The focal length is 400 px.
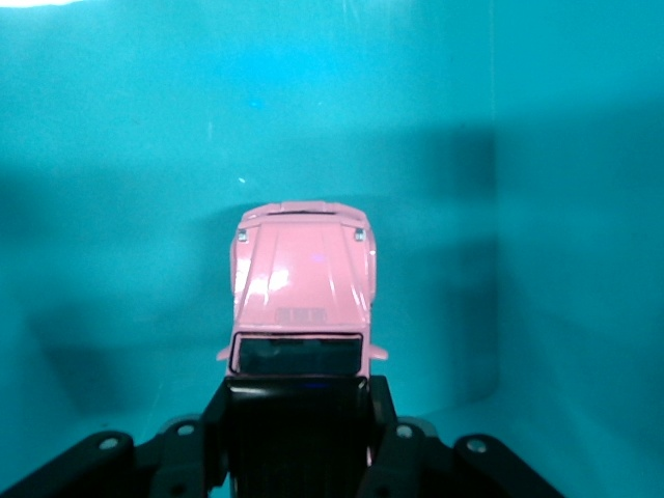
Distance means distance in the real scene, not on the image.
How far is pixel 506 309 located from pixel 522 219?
53 millimetres

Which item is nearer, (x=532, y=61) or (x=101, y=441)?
(x=101, y=441)

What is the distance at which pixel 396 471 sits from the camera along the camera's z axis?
0.304 ft

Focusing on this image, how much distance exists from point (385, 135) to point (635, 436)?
0.164 meters

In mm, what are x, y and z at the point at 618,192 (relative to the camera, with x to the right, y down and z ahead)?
(103, -21, 144)

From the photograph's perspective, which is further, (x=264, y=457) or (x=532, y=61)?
(x=532, y=61)

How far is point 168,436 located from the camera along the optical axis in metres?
0.113

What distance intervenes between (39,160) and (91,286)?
0.058 m

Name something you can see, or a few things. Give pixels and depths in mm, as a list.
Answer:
- bin [125,157]: 165 mm
- pink jeep [302,302]: 146 mm

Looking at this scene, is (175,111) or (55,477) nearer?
(55,477)

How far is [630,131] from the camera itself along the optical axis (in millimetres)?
135

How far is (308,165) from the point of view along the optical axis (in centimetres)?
17.8

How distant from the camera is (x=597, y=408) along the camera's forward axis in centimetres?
17.8

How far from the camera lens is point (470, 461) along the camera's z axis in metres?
0.101

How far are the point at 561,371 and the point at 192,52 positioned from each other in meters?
0.218

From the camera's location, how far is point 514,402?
0.229 meters

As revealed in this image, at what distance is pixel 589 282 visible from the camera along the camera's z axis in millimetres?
166

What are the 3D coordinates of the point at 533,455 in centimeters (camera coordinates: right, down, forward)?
(10.4, 10.8, 20.8)
